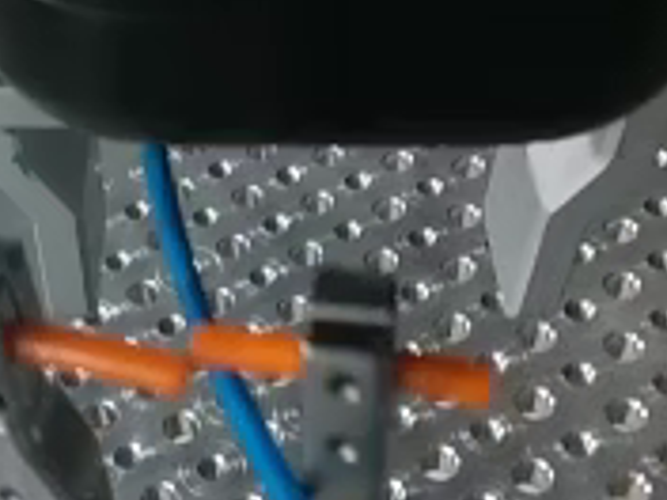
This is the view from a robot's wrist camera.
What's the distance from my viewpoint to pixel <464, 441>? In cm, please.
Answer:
Roughly 26.8 centimeters
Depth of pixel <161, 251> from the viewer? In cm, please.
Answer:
Roughly 31.3 centimeters
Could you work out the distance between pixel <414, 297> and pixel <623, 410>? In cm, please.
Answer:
Roughly 5.8 centimeters
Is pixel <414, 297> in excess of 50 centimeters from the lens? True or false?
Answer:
False
